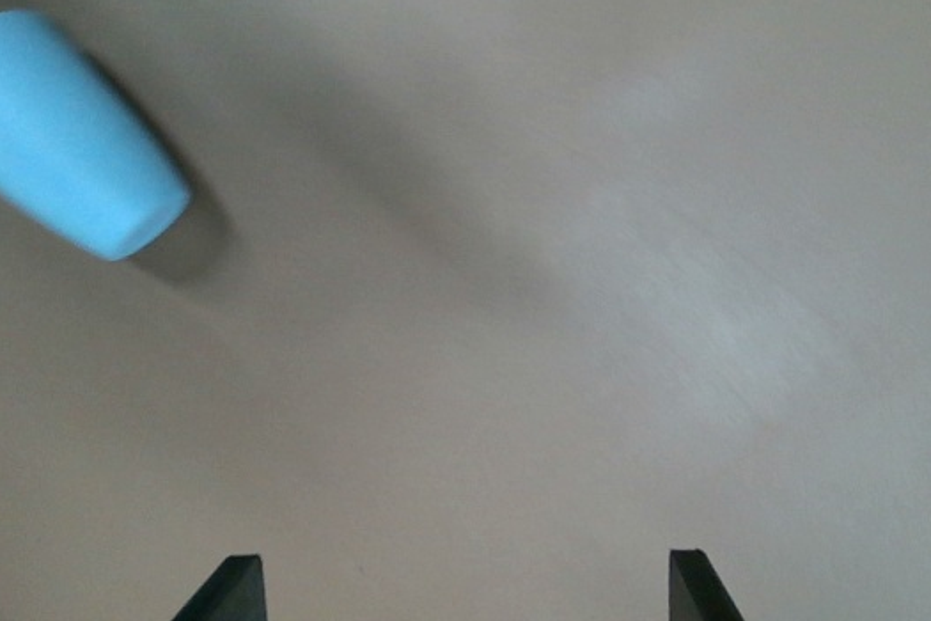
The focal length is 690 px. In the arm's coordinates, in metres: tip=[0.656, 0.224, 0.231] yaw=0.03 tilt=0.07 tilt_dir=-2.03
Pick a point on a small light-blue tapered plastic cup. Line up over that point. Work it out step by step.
Small light-blue tapered plastic cup: pixel (34, 121)
Going straight down, the gripper lands at: (504, 345)
Gap right in the image ≈ -0.211 m
Gap up in the image ≈ 0.120 m
Image right, in the arm's axes = (cos(yaw), sin(yaw)) = (cos(0.03), sin(0.03)) = (1.000, 0.030)
Image up, in the arm's axes = (-sin(yaw), cos(yaw)) = (-0.030, 1.000)
Move = gap right × image right + gap up × image up = -0.211 × (1.000, 0.030) + 0.120 × (-0.030, 1.000) = (-0.215, 0.114) m
New position = tip + move = (0.656, 0.224) + (-0.215, 0.114) = (0.441, 0.338) m
Distance to move = √((-0.215)² + 0.114²) = 0.243 m
Already lined up (within 0.02 m)? 0.243 ≥ 0.02, so no
